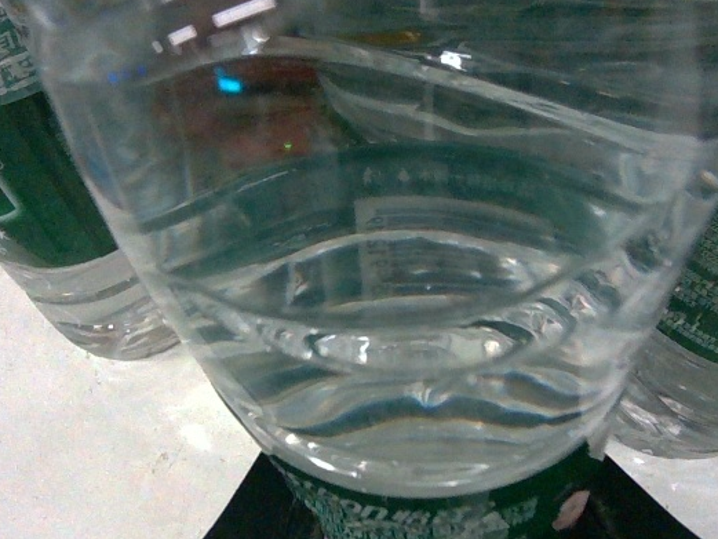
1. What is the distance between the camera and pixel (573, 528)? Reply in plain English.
Around 0.068 metres.
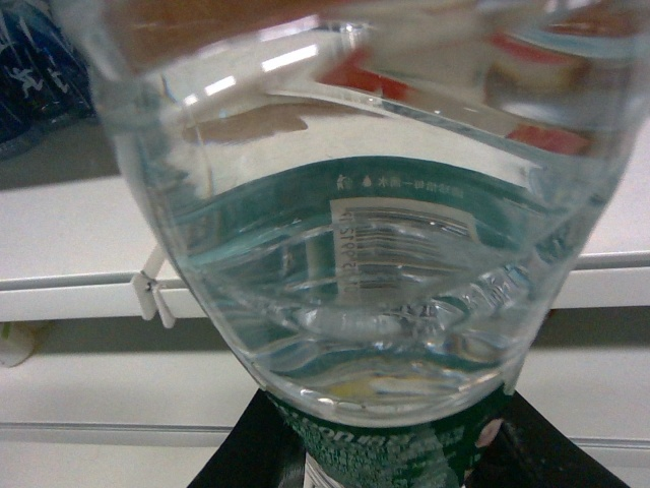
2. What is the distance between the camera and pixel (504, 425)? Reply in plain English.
Around 0.067 metres.
